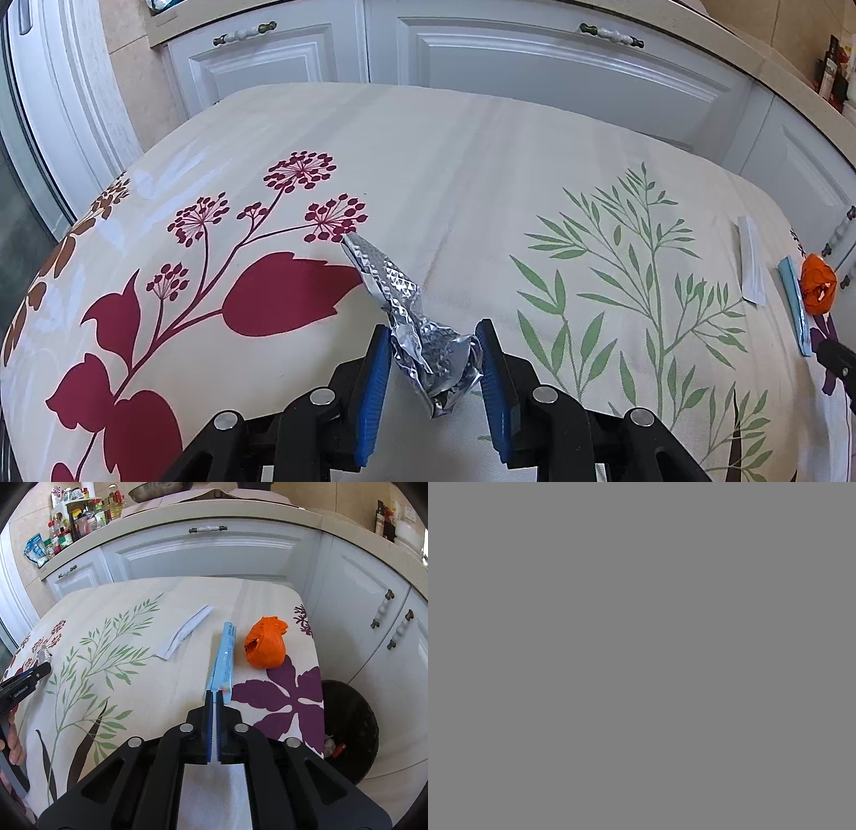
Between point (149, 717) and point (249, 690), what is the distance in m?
0.095

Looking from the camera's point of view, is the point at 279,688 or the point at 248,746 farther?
the point at 279,688

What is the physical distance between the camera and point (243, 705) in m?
0.136

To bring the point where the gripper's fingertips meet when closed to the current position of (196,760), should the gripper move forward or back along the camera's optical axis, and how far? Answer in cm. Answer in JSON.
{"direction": "back", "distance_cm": 6.5}

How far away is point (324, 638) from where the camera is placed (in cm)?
54.1

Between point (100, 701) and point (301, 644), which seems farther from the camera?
point (301, 644)

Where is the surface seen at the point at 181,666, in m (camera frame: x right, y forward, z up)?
(-0.034, 0.167, -0.012)

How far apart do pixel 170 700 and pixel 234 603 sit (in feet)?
0.542

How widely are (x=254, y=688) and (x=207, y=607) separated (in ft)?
0.405

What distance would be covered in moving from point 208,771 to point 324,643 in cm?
63.9

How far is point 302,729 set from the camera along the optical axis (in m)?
0.115

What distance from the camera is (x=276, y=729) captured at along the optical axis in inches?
4.69

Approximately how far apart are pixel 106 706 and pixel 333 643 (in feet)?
2.147

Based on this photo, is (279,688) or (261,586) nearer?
(279,688)

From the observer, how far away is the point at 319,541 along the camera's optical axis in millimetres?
413

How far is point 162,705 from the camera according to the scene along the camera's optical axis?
5.51 inches

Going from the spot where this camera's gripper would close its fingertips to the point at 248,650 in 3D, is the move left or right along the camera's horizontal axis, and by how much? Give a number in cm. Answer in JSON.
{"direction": "right", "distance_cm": 3.0}

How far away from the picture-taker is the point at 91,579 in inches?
18.72

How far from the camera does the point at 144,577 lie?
0.528 meters

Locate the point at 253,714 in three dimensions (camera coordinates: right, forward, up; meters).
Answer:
(0.032, 0.130, -0.051)

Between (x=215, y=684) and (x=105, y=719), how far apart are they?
11.6 cm

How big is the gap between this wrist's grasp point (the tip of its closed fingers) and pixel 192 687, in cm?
3.2

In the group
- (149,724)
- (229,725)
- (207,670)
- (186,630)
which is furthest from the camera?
(186,630)

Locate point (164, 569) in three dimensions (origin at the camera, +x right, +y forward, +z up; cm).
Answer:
(-17.8, 51.3, 30.4)

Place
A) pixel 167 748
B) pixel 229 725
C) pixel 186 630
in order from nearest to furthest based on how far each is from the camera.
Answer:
pixel 167 748
pixel 229 725
pixel 186 630

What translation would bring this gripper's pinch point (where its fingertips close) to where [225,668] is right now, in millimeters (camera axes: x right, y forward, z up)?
(9, 19, 25)

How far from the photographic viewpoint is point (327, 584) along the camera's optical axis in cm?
46.2
